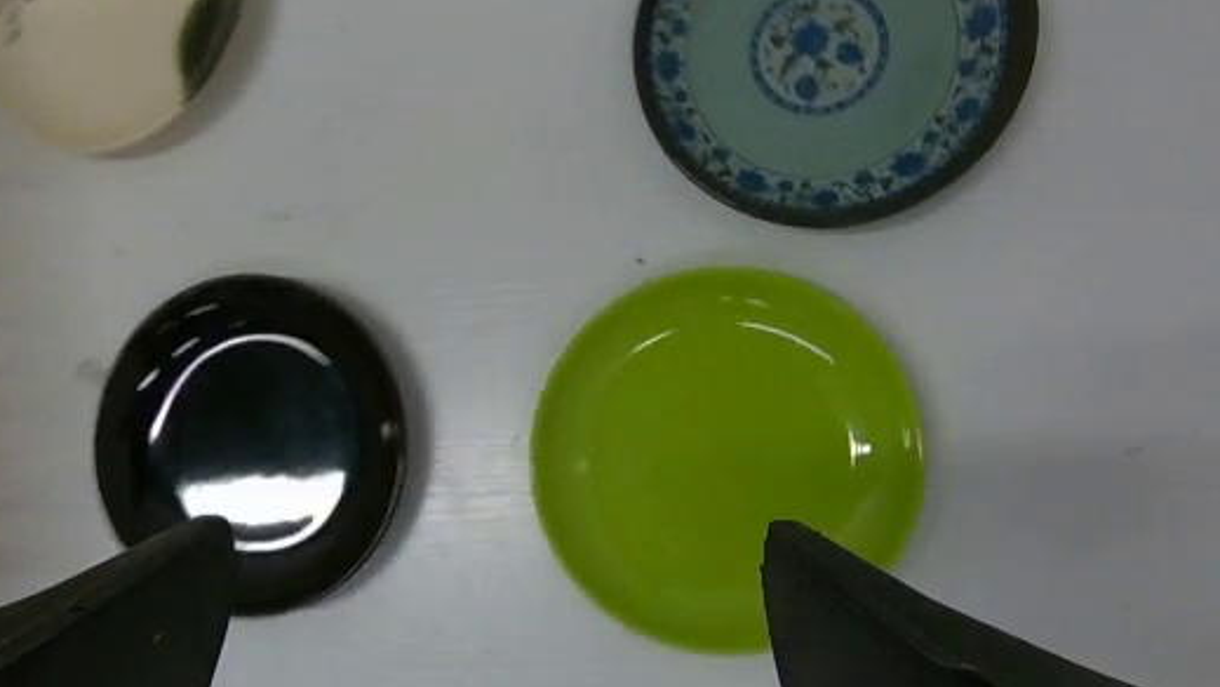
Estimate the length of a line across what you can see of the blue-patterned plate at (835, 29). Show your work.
Actual span ≈ 15.2 cm
Opposite edges: (635, 45), (1035, 45)
Apparent span = 1035 - 635 = 400 px
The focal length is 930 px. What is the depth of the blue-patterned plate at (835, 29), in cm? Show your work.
Distance from the camera = focal length · actual span / apparent span = 930 · 15.2 / 400 = 35.3 cm
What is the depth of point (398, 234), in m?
0.410
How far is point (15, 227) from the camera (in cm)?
45.4
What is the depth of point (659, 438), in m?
0.376
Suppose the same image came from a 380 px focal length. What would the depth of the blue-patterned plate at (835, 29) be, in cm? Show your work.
Distance from the camera = focal length · actual span / apparent span = 380 · 15.2 / 400 = 14.4 cm
